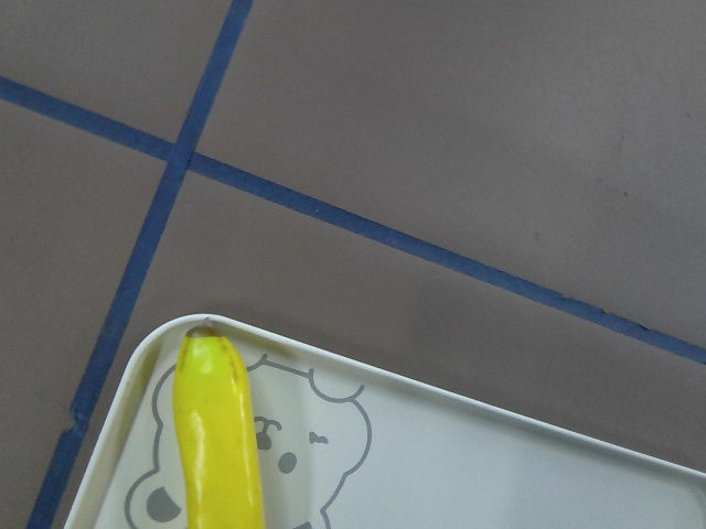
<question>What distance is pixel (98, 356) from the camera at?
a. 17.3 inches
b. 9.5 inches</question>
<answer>b</answer>
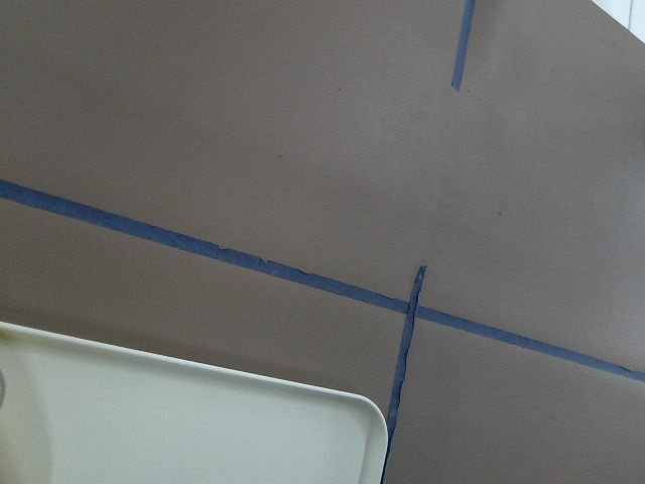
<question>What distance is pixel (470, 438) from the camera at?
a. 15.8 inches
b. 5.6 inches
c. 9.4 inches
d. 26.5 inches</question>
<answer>a</answer>
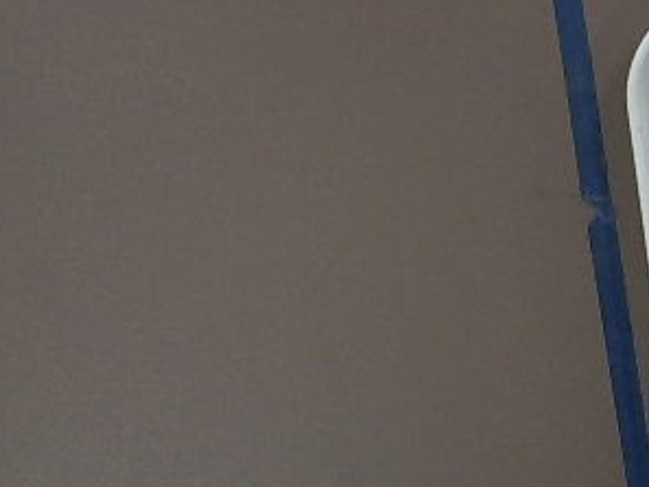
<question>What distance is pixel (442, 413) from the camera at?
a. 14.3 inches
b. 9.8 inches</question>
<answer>a</answer>
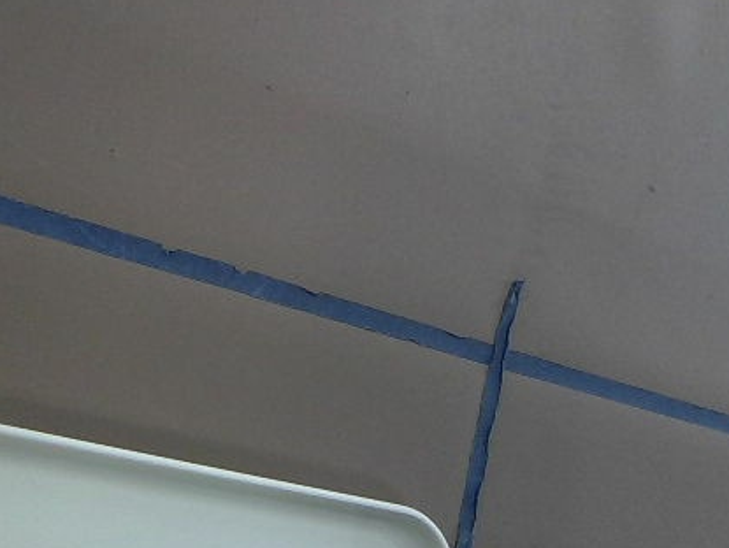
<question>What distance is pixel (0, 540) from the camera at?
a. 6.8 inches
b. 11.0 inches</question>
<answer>b</answer>
